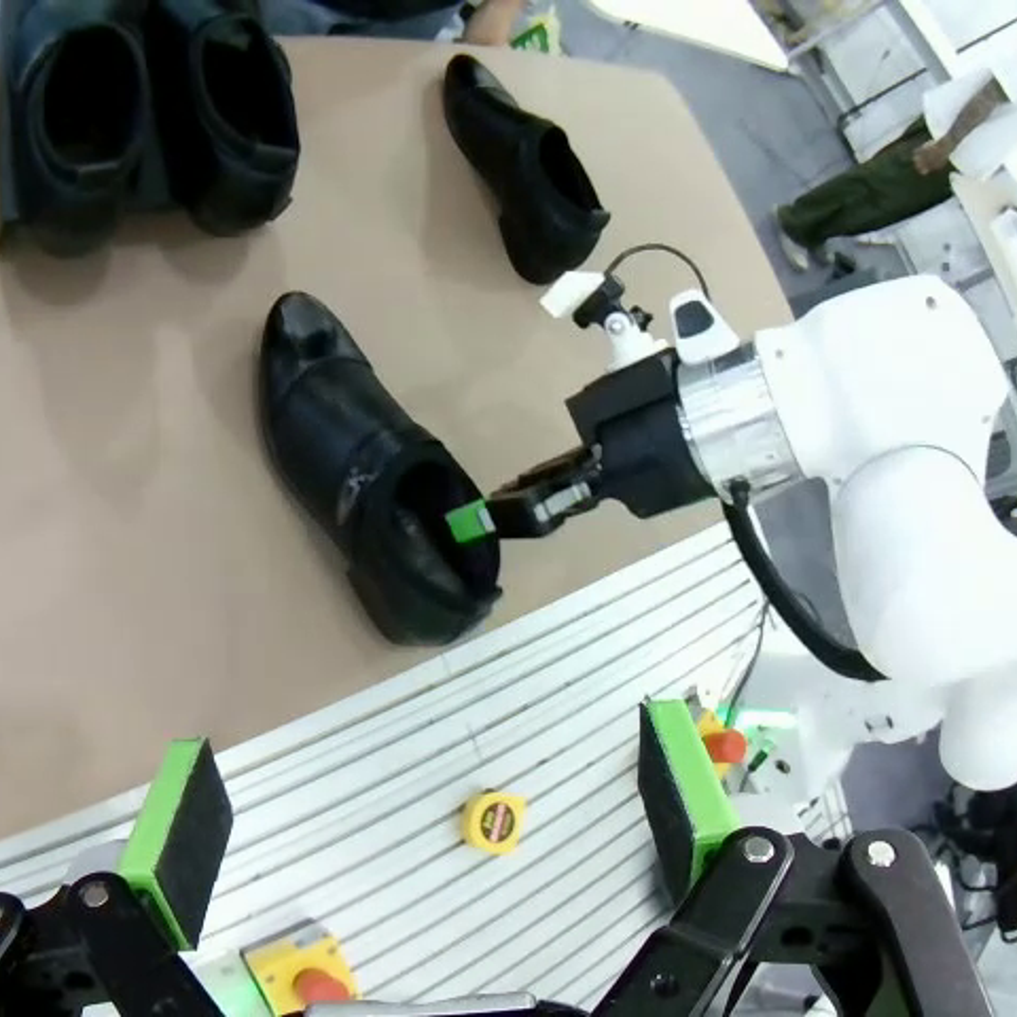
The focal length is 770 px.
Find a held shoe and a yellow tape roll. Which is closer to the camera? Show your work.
Held shoe: at (365, 477), depth ≈ 48.0 cm
Yellow tape roll: at (486, 818), depth ≈ 69.8 cm
Compare the depths: 48.0 < 69.8
Closer: held shoe
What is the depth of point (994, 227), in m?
1.815
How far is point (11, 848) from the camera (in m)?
0.517
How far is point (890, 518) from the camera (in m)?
0.341
